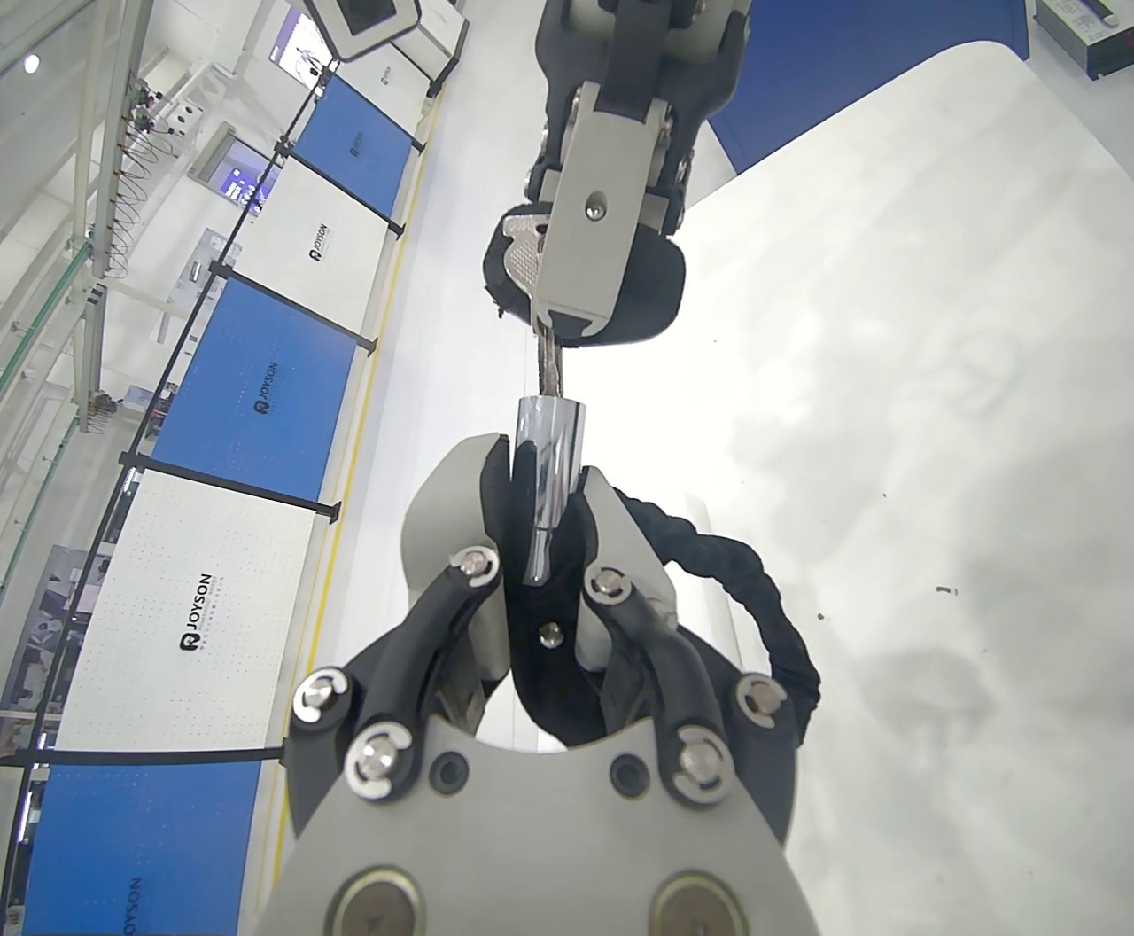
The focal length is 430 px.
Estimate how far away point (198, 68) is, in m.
4.00
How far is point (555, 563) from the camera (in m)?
0.11
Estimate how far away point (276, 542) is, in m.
2.73
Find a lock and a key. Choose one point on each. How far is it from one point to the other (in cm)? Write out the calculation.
Lock: pixel (550, 478), depth: about 10.7 cm
Key: pixel (550, 369), depth: about 11.4 cm
Offset across the image: about 2.9 cm
Depth offset = 11.4 - 10.7 = 0.7 cm
Straight-line distance = sqrt(offset across the image^2 + depth offset^2) = sqrt(2.9^2 + 0.7^2) = 3.0 cm
